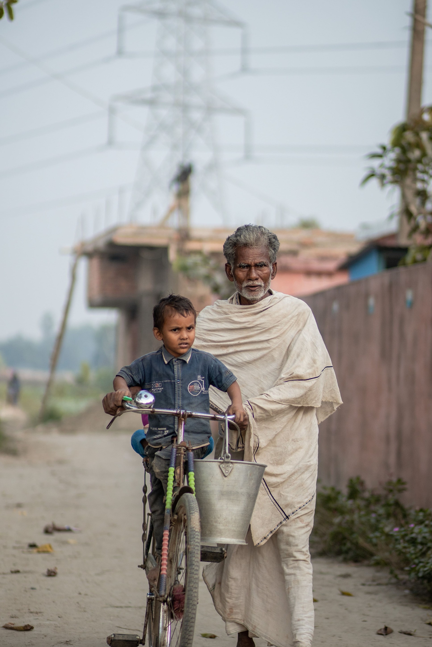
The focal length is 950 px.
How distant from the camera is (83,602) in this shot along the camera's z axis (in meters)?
5.94

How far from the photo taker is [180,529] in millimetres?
4028

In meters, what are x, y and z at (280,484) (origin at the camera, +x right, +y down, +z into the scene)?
(0.30, 0.76, 4.45)

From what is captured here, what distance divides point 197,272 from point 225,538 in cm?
1750

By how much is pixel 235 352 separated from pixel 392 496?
4021mm

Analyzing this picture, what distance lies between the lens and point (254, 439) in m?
4.40

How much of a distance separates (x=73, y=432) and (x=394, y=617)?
2025 centimetres

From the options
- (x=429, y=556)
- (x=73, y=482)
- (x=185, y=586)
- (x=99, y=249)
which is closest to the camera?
(x=185, y=586)

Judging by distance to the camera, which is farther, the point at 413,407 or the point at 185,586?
the point at 413,407

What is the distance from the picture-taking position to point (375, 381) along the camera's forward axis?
9358 mm

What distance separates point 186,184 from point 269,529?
76.7 ft

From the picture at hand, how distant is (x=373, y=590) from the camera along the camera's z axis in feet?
21.9

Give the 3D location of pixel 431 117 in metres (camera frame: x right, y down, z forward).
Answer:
(2.24, -2.14, 9.88)

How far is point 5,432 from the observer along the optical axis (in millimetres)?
21482

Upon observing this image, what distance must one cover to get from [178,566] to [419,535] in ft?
9.51

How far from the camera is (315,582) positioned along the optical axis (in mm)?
6857

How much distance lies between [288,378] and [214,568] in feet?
3.42

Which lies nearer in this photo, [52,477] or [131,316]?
[52,477]

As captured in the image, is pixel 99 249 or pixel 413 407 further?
pixel 99 249

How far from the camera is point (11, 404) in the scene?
134ft

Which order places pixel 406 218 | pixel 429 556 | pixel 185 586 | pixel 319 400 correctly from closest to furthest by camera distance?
pixel 185 586
pixel 319 400
pixel 429 556
pixel 406 218

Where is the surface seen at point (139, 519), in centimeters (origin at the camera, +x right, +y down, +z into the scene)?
(-79, 203, 977)

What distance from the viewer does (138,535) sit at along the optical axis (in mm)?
8765
